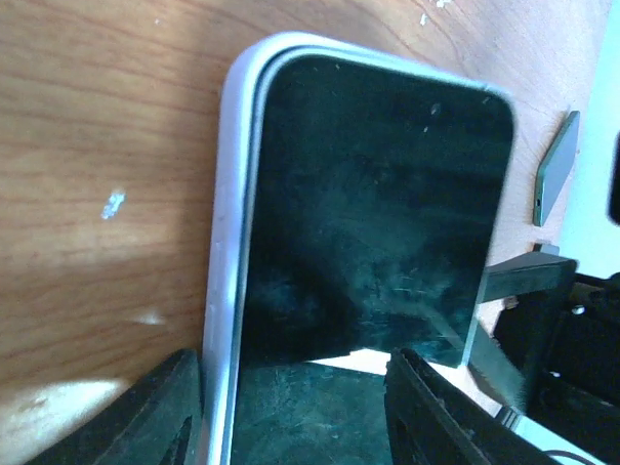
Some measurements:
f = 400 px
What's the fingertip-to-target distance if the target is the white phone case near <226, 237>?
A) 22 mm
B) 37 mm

B) 37 mm

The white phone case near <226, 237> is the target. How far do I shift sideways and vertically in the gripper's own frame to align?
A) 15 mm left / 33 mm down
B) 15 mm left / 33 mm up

B) 15 mm left / 33 mm up

